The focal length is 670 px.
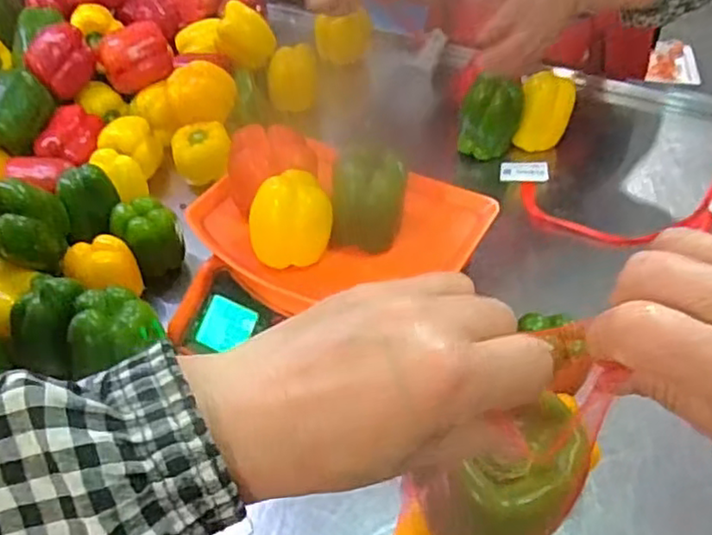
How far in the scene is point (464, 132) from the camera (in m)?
0.999

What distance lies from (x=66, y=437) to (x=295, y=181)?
46.6 centimetres

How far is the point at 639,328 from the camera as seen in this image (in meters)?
0.236

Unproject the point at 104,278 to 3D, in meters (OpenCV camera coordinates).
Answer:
(-0.281, 0.014, 0.729)

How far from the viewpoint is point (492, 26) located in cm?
79.9

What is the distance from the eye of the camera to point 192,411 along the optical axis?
21.0 centimetres

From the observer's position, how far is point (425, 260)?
0.690 m

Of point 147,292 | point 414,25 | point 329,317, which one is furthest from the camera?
point 414,25

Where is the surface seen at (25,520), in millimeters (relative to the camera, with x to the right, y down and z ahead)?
(-100, 77, 190)

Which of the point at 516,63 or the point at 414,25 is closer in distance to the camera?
the point at 516,63

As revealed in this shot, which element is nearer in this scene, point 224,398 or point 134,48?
point 224,398

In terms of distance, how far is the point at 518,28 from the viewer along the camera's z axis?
0.803m

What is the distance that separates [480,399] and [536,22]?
0.677 m

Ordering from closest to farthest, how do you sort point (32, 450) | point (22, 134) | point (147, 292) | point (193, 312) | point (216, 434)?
point (32, 450) < point (216, 434) < point (193, 312) < point (147, 292) < point (22, 134)

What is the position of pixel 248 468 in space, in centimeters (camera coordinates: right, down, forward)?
(-3.6, 6.6, 21.3)

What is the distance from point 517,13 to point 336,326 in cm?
65.7

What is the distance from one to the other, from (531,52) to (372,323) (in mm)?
681

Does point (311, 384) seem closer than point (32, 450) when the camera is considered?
No

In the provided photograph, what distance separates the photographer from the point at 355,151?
657 millimetres

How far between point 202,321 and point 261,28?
1.917 feet

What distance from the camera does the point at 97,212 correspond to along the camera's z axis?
798 mm

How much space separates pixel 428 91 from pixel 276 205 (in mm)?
694

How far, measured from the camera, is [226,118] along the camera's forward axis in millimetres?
978
